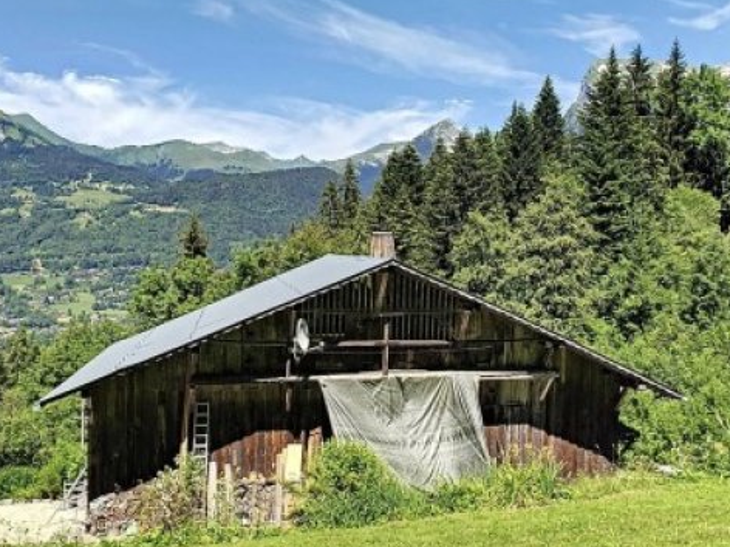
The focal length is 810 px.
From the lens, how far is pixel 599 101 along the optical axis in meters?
59.7

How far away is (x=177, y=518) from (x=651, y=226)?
42.4m

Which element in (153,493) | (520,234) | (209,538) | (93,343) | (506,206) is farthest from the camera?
(93,343)

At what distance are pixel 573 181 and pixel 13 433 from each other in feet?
182

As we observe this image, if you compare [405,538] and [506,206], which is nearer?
[405,538]

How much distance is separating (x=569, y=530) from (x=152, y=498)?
39.2 feet

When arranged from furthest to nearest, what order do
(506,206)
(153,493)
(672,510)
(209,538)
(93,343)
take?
(93,343) → (506,206) → (153,493) → (209,538) → (672,510)

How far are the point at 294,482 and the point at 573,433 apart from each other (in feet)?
26.0

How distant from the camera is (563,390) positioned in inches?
893

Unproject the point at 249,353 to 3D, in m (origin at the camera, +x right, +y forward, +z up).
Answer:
(-2.91, 21.08, -2.04)

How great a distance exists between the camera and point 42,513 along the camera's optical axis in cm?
3072

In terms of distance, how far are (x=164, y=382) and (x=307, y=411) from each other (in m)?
3.65

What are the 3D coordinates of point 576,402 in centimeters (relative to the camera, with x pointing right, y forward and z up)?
(604, 2277, -369)

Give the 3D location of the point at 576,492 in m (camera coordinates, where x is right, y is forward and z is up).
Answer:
(4.55, 17.16, -4.71)

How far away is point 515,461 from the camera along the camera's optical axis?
22019 mm

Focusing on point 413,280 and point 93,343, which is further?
point 93,343

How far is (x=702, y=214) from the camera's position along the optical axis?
181ft

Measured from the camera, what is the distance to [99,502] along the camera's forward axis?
2100 centimetres

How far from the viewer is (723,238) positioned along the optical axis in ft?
152

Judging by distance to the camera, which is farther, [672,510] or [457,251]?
[457,251]

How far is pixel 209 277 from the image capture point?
7434cm

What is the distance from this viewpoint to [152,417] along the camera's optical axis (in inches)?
823

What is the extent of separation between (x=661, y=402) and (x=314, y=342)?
46.4 ft
